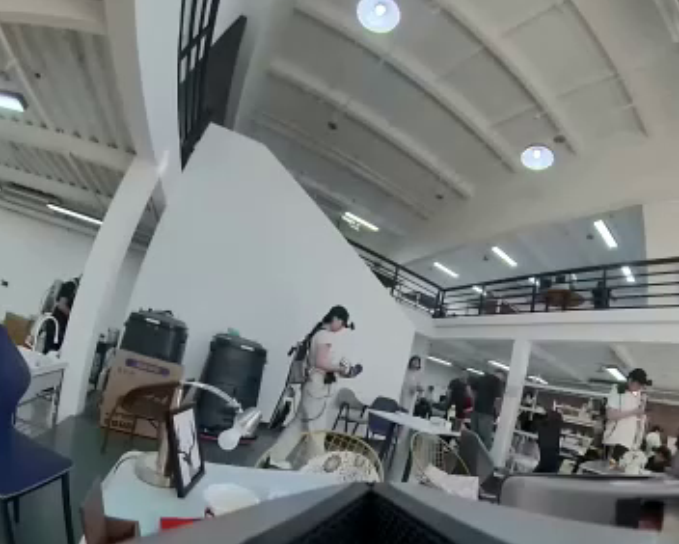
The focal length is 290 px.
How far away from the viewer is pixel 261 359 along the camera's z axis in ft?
9.431

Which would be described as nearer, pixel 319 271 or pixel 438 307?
pixel 319 271

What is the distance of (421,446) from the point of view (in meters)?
1.712

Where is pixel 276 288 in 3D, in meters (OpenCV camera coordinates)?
(-0.788, 0.194, 3.655)

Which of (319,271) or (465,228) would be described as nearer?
(319,271)

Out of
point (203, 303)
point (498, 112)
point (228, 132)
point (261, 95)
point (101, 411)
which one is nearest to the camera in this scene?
point (101, 411)

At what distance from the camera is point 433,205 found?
703.4 cm

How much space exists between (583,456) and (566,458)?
193mm

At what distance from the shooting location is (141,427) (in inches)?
76.19

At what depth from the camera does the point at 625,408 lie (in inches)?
74.83

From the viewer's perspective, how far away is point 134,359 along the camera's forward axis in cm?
218.0

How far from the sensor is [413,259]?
6600 mm

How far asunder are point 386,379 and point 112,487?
398.5 centimetres

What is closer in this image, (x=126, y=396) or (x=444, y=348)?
(x=126, y=396)

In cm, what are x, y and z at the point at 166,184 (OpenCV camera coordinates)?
(-193.5, -104.8, 312.5)

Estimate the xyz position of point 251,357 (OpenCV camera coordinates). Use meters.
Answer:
(-0.895, 0.837, 2.787)

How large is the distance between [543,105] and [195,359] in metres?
6.099

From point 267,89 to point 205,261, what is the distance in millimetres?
3723

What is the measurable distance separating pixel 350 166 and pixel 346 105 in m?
1.464

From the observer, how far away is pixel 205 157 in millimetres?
3667

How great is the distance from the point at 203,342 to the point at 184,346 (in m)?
0.416

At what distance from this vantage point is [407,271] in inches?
244.35

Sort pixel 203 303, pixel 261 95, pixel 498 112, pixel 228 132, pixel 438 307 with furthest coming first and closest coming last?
pixel 438 307, pixel 261 95, pixel 498 112, pixel 228 132, pixel 203 303
